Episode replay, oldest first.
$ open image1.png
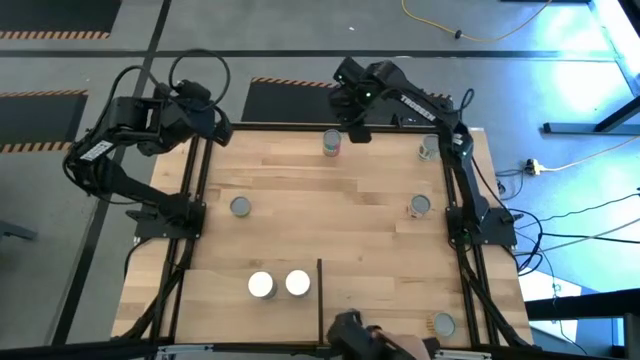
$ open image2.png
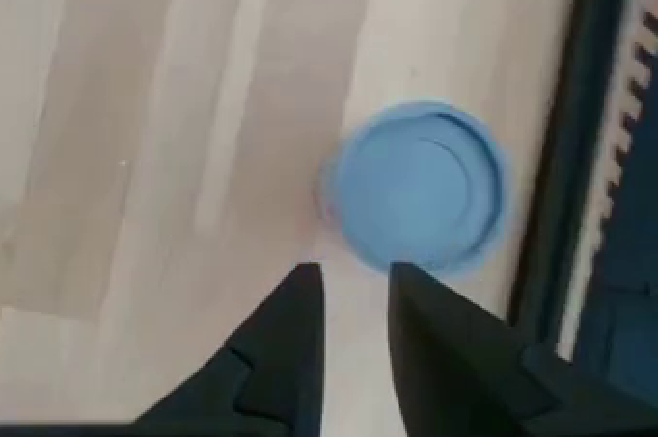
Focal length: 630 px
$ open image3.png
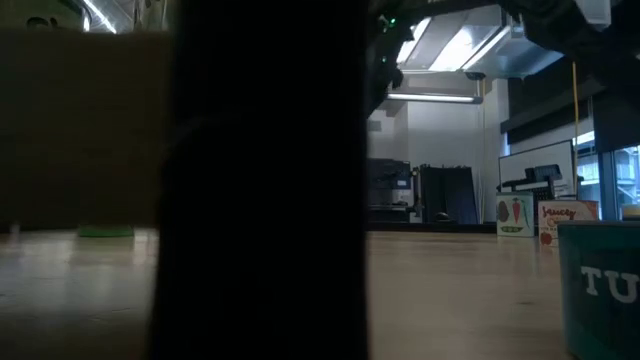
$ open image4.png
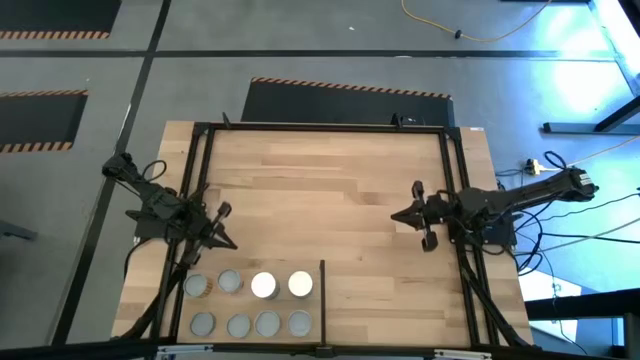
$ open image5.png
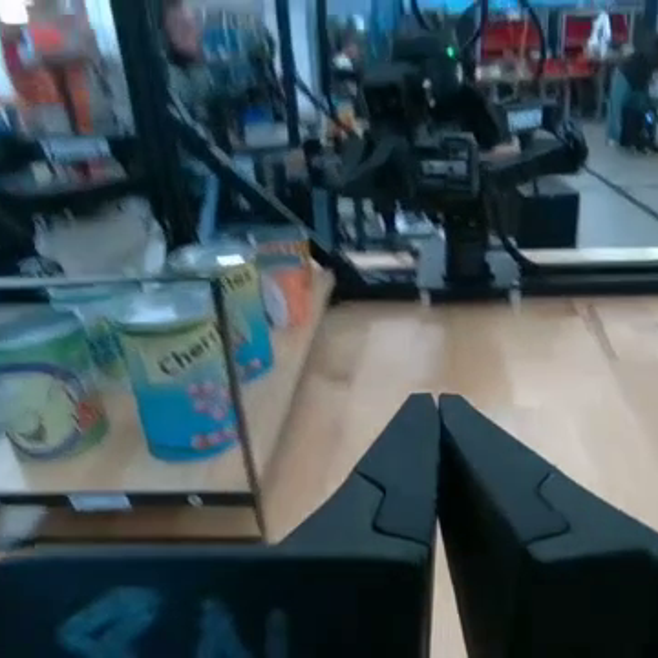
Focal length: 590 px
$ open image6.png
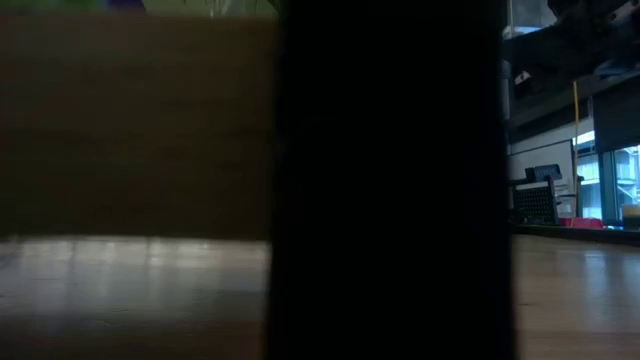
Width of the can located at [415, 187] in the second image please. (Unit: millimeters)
Somewhere near 62 mm.
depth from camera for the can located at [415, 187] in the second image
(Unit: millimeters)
I'd say 221 mm.
